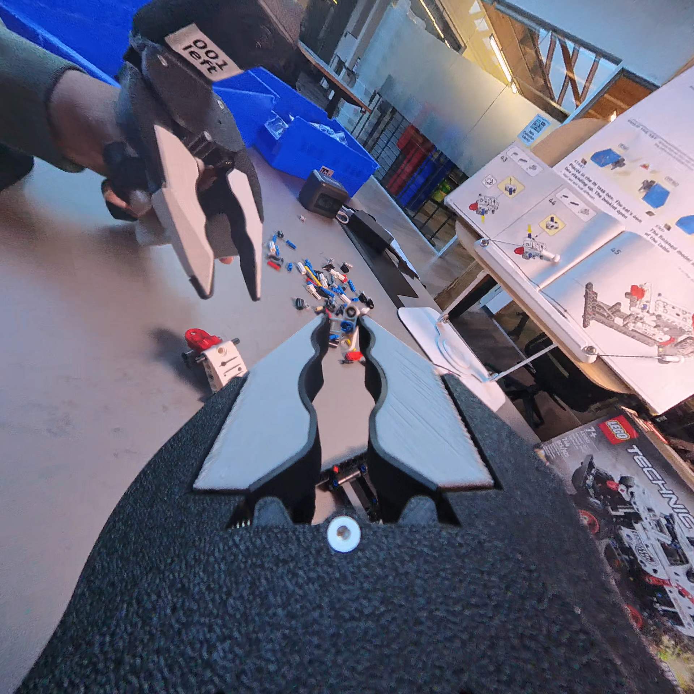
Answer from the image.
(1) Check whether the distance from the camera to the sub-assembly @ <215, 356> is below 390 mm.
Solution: yes
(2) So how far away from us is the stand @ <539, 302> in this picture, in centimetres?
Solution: around 37.4 cm
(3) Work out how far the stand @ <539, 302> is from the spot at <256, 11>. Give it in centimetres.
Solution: around 38.7 cm
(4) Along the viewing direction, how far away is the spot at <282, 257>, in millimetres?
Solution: around 378 mm
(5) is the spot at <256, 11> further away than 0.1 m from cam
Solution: yes
